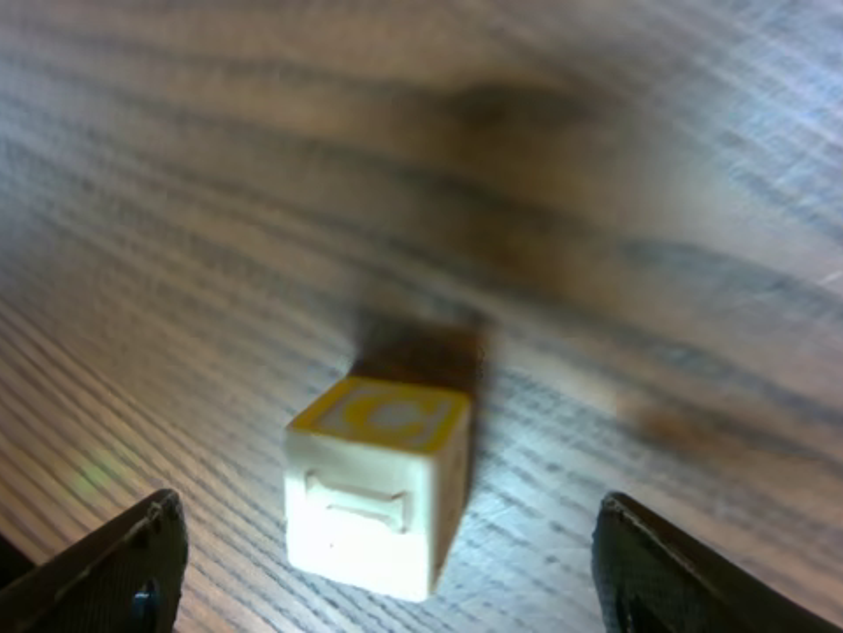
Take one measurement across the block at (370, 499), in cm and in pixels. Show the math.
True size ≈ 4.1 cm
Opposite edges: (359, 586), (387, 382)
Apparent size = sqrt((387 - 359)^2 + (586 - 382)^2) = 206 px
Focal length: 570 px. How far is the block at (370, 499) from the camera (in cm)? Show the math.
Distance from the camera = focal length * true size / apparent size = 570 * 4.1 / 206 = 11.3 cm
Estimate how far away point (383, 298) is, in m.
0.12
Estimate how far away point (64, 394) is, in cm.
16.7
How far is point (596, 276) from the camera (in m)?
0.11
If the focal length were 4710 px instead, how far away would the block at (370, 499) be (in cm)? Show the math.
Distance from the camera = focal length * true size / apparent size = 4710 * 4.1 / 206 = 93.7 cm
